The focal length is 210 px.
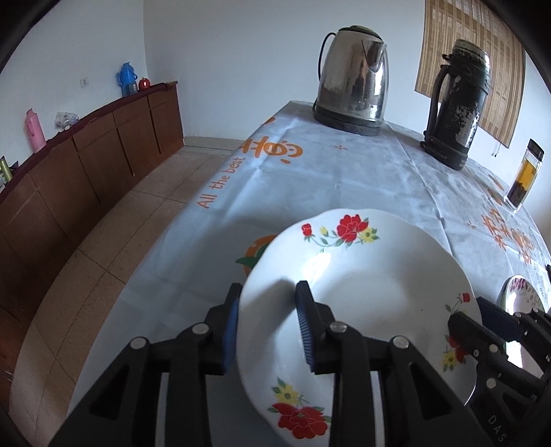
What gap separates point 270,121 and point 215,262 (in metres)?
0.326

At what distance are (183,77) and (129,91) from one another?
0.534 metres

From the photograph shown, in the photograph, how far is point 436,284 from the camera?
0.404 feet

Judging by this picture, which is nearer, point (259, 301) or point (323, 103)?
point (259, 301)

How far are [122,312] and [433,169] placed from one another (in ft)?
1.612

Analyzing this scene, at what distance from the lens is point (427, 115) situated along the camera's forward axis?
111.5 centimetres

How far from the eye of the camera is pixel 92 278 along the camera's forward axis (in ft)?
3.118

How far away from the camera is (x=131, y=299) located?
0.125 meters

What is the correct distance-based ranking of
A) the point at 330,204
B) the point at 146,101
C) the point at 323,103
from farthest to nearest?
the point at 146,101 → the point at 323,103 → the point at 330,204

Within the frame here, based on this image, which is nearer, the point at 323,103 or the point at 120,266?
the point at 323,103

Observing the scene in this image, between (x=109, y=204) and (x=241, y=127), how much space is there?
1332mm

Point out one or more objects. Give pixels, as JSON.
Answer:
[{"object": "wooden sideboard", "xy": [86, 155]}]

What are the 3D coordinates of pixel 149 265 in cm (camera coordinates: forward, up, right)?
(14.5, -2.4, -9.3)

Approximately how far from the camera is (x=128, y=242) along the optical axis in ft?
3.801

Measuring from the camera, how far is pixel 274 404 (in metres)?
0.070

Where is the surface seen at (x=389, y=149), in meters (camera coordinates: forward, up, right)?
(0.327, 0.162, 0.227)

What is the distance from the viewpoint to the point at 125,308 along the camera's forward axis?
0.392ft

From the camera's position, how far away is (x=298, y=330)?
0.374 ft
